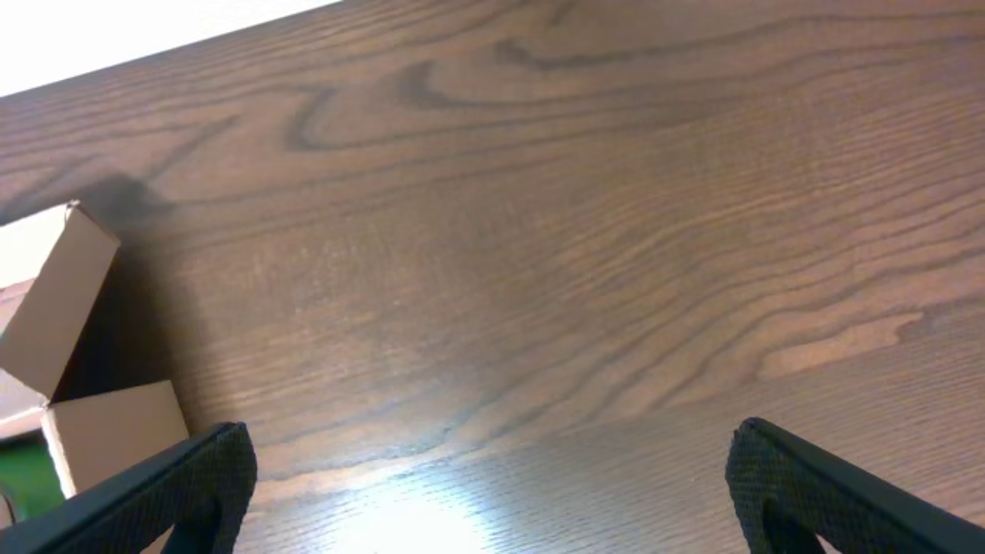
If the hand keeps moving straight where it points, how far until the fingertips are level with the lid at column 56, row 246 in cm?
The approach depth from the fingertips to the lid is about 21.1 cm.

left or right of the jaws: the lid
To line up with the lid, the gripper must shift left.

